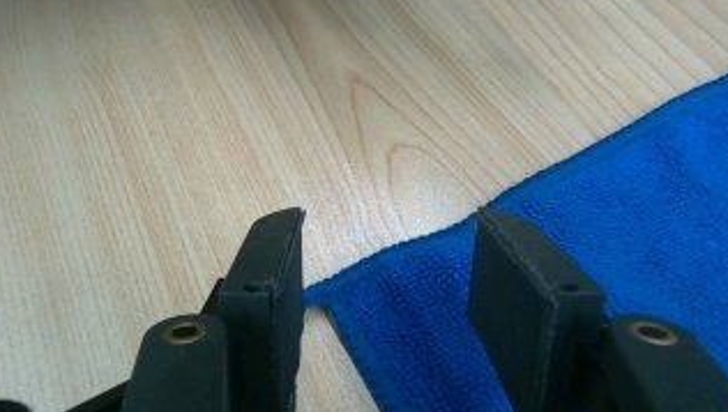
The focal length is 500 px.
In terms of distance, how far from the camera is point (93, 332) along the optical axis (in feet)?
0.402

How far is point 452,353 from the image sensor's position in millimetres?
123

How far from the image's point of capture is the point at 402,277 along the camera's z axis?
0.431 feet

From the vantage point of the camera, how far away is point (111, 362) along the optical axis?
0.391 feet

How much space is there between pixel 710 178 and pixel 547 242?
95 millimetres

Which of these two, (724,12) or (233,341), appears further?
(724,12)

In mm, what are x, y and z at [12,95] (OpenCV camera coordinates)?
(-114, -36, 157)

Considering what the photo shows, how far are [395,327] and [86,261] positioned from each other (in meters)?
0.084

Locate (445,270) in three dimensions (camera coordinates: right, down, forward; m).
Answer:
(0.021, 0.017, 0.133)

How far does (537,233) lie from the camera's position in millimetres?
91

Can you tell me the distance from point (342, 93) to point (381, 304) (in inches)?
2.81

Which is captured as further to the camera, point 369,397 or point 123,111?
point 123,111

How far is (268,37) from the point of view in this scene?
0.566ft

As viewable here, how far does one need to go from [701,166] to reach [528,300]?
10.8 cm

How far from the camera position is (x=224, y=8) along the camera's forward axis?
0.179 meters

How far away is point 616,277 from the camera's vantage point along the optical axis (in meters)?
0.134

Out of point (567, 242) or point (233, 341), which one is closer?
point (233, 341)

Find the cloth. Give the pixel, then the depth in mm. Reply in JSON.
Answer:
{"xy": [692, 196], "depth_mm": 147}
